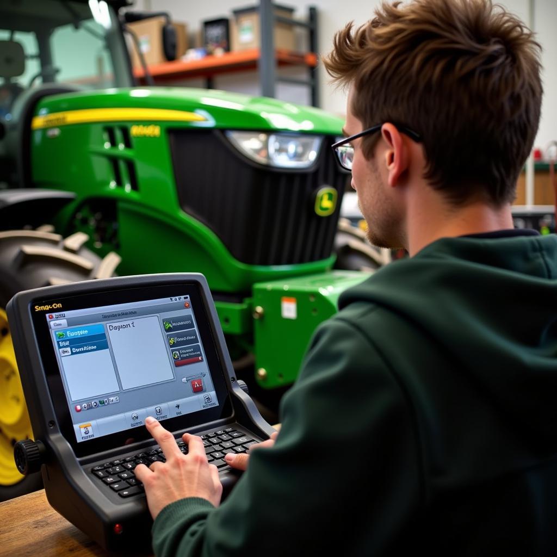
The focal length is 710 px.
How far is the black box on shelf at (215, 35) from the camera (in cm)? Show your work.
Endpoints: (212, 18), (212, 53)
True span ≈ 32.1 cm
Apparent span = 53 - 18 = 35 px
Distance from the camera = focal length · true span / apparent span = 710 · 32.1 / 35 = 651.2 cm
